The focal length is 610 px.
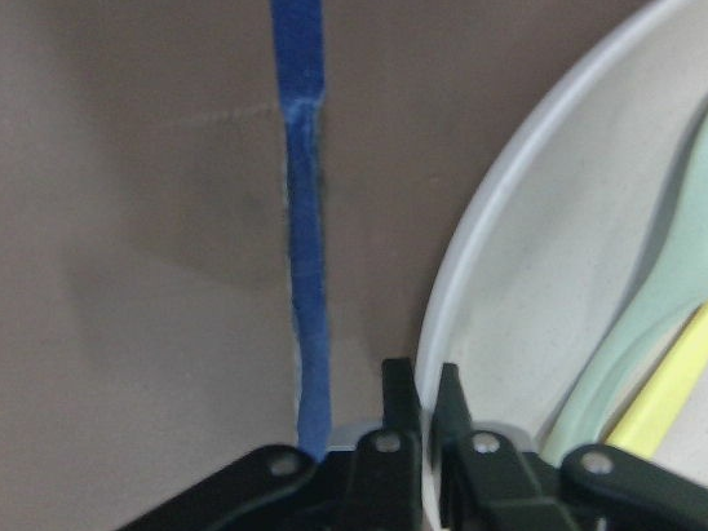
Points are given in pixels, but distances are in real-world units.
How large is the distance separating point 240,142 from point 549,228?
8.5 cm

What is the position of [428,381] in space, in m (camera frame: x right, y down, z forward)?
(0.019, 0.029, 0.152)

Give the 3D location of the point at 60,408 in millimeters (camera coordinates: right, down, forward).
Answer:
(-70, 34, 148)

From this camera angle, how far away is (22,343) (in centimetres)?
13.7

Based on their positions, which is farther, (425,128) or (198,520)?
(425,128)

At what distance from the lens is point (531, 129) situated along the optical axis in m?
0.14

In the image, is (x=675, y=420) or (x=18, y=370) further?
(x=675, y=420)

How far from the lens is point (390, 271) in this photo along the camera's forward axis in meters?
0.16

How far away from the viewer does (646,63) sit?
0.14 metres

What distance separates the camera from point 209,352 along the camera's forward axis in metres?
0.15

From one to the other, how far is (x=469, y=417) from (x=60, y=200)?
0.10 m

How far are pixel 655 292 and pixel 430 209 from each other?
0.274 feet

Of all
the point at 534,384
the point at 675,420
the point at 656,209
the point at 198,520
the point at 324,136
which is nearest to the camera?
the point at 198,520

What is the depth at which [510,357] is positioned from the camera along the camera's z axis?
0.18 m

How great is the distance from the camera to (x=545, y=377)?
19.0 centimetres

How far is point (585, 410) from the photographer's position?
0.20 metres

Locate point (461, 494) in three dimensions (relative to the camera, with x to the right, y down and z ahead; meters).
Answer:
(0.020, 0.041, 0.109)

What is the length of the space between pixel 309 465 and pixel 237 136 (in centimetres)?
6.8

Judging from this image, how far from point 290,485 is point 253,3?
90 millimetres

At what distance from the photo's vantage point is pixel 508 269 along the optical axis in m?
0.17

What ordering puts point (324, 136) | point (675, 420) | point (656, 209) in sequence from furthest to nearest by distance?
point (675, 420), point (656, 209), point (324, 136)

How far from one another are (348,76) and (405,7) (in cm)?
1.9
